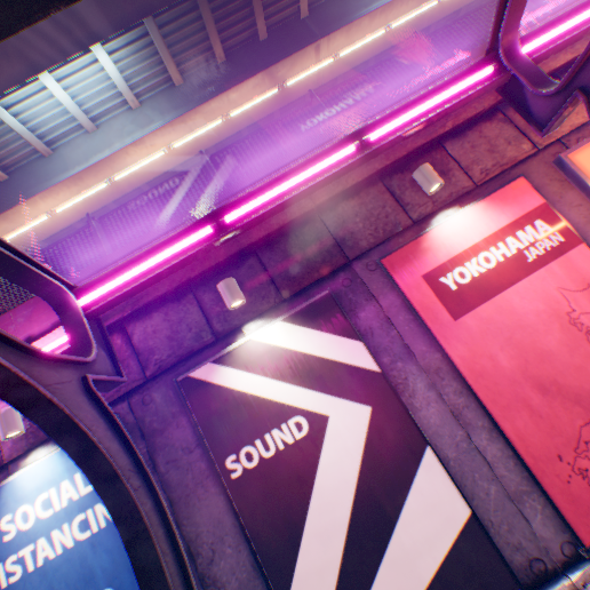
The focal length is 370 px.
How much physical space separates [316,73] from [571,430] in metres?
14.4

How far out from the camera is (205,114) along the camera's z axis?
43.2 feet

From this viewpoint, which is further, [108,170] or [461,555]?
[108,170]

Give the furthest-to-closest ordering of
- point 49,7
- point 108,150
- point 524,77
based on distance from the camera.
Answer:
point 108,150, point 524,77, point 49,7

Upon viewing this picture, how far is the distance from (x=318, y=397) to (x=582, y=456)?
3379 millimetres

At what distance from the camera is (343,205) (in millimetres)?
6031

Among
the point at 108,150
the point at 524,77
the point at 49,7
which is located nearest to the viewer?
the point at 49,7

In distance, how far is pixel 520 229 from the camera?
555 centimetres

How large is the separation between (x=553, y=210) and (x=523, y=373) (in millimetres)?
2565

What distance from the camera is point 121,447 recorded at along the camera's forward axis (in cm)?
419

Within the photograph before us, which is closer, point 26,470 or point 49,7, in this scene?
point 49,7

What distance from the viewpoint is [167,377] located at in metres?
5.60

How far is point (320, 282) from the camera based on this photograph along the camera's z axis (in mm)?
5774

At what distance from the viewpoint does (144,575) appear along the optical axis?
3.68m

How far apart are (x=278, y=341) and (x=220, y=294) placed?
1.24 meters

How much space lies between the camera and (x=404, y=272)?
554 centimetres

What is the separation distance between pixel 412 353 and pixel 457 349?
2.02 ft

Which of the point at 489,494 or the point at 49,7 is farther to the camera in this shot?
the point at 489,494

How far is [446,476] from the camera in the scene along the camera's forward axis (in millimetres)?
4818

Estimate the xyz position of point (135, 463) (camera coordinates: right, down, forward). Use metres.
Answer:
(-1.85, 1.95, 4.27)

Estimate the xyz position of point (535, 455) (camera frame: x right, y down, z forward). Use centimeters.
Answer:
(306, 204, 478)

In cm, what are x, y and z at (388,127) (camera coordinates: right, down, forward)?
(131, -238, 512)

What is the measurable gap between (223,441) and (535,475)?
4.06 metres
